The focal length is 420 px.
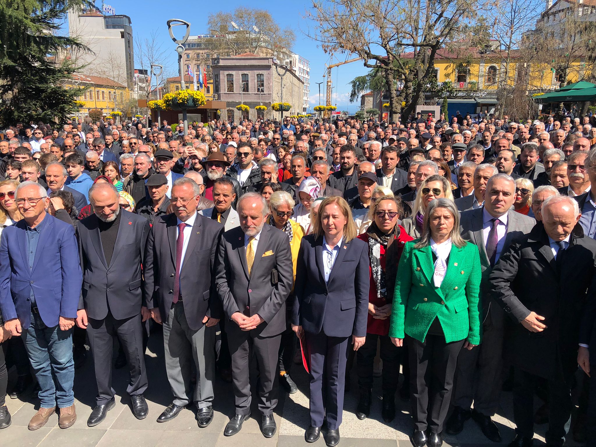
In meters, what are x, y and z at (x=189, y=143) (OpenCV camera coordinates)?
(-2.02, -1.50, 7.76)

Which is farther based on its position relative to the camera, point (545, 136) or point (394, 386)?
point (545, 136)

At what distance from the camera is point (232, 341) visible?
3.44m

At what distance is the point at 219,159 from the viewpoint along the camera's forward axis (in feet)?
18.6

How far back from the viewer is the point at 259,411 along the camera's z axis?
368cm

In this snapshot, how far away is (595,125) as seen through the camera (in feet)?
43.8

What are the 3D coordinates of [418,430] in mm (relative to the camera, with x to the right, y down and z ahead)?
(943, 1614, 3238)

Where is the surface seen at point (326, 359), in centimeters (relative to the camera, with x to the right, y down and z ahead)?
(23, 109, 334)

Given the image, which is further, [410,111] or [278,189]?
[410,111]

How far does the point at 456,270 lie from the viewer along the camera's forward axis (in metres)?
2.99

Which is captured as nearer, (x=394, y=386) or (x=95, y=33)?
(x=394, y=386)

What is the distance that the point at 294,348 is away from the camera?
4230 millimetres

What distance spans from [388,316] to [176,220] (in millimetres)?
1978

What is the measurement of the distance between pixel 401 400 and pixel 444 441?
1.97ft

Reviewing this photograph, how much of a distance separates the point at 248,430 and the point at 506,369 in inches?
96.5

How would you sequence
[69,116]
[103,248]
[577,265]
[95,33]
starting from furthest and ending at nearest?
1. [95,33]
2. [69,116]
3. [103,248]
4. [577,265]

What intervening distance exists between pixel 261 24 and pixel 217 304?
213 ft

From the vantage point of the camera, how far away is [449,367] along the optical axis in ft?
10.3

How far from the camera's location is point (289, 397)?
390cm

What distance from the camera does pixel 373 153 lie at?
7.47m

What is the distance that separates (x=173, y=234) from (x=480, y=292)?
252 centimetres

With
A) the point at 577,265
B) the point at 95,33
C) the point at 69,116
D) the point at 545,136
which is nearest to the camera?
the point at 577,265

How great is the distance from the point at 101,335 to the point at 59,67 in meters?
21.6
